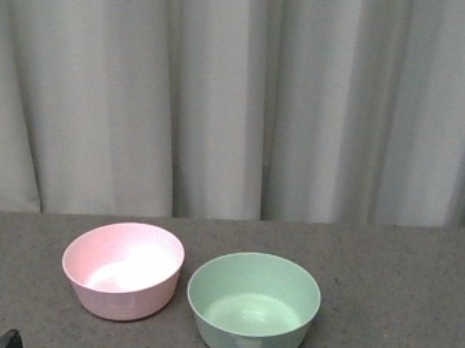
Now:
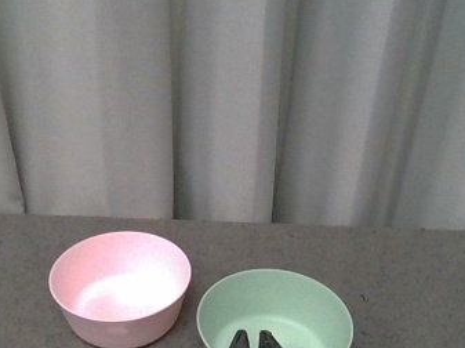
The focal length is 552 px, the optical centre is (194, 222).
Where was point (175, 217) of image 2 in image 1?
[174, 215]
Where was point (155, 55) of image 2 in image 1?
[155, 72]
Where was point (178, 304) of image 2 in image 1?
[173, 282]
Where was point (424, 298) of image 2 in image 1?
[391, 282]
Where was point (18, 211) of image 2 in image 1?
[35, 211]
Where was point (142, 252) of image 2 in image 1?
[143, 239]
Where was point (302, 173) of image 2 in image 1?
[288, 176]
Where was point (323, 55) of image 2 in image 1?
[302, 71]
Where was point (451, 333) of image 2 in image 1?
[412, 309]
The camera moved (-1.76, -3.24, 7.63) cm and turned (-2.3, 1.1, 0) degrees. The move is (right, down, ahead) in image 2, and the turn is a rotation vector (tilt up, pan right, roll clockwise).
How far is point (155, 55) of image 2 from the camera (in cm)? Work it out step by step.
Match in image 1: (155, 72)
Lens distortion: small
With the camera's turn undone = (155, 72) rotated by (2.3, -1.1, 0) degrees = (144, 48)
Parallax in x = 144 - 155 = -11 px
Pixels from centre = 144 - 194 = -50 px
Depth = (focal length * move right - pixels from centre * move ahead) / parallax = (552 * (-1.76) - (-50) * 7.63) / (-11) = (-971.52 - (-381.5)) / (-11) = -590.02 / (-11) = 53.6 cm
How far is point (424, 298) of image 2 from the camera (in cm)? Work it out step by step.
Match in image 1: (391, 282)
Lens distortion: small
With the camera's turn undone = (391, 282) rotated by (2.3, -1.1, 0) degrees = (378, 259)
Parallax in x = 378 - 424 = -46 px
Pixels from centre = 378 - 194 = 184 px
Depth = (focal length * move right - pixels from centre * move ahead) / parallax = (552 * (-1.76) - 184 * 7.63) / (-46) = (-971.52 - 1403.92) / (-46) = -2375.44 / (-46) = 51.6 cm
